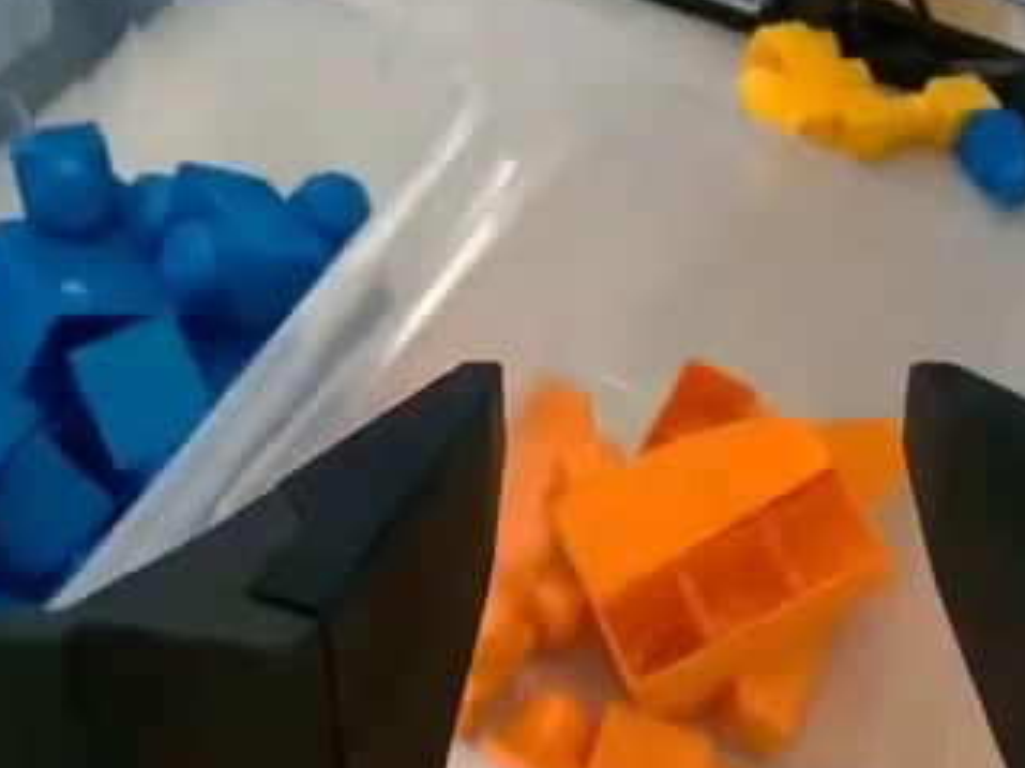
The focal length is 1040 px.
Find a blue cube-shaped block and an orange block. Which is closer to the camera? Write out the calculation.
Blue cube-shaped block: at (43, 512), depth ≈ 31.0 cm
Orange block: at (721, 547), depth ≈ 34.7 cm
Compare the depths: 31.0 < 34.7
Closer to the camera: blue cube-shaped block
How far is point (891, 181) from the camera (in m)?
0.624
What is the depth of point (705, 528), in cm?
34.6
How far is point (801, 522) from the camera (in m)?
0.348
